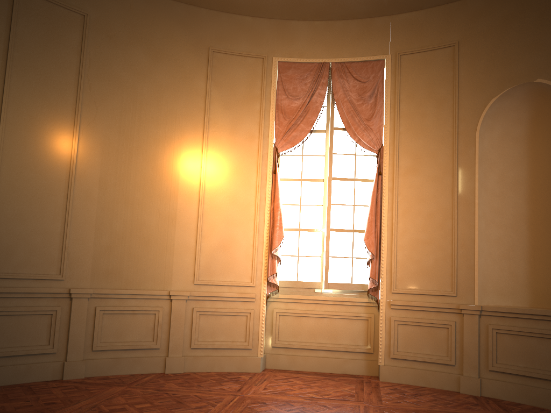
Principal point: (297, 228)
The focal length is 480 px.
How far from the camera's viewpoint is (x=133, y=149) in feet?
17.2

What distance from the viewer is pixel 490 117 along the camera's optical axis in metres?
5.13

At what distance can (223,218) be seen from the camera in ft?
18.2

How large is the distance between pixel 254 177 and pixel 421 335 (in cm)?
261

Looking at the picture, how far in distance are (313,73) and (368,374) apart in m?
3.65

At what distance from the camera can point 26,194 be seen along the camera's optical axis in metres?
4.57

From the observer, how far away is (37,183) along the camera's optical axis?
4644 mm

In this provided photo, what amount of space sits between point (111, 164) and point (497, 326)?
14.2 ft

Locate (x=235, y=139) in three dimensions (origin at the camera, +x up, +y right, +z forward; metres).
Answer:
(1.07, -0.73, 5.68)

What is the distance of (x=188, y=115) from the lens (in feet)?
18.2

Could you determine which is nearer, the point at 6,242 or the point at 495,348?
the point at 6,242

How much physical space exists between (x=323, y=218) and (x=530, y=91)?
2614 mm

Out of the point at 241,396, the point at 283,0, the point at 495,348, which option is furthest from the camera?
the point at 283,0

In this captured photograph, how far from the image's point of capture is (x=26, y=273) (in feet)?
14.9

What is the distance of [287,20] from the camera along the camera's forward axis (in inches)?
233

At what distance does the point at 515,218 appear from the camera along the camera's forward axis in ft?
16.8

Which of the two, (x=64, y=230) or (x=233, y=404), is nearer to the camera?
(x=233, y=404)

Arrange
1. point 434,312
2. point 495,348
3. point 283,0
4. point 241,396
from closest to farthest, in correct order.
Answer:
1. point 241,396
2. point 495,348
3. point 434,312
4. point 283,0

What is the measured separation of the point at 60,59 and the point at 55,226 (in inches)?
67.1

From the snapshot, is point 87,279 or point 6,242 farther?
point 87,279

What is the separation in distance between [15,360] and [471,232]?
4.63 m

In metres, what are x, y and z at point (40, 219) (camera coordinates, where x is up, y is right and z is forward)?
(0.09, -2.51, 4.64)

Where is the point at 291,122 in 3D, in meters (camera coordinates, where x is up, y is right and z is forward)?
(1.27, -0.07, 5.70)
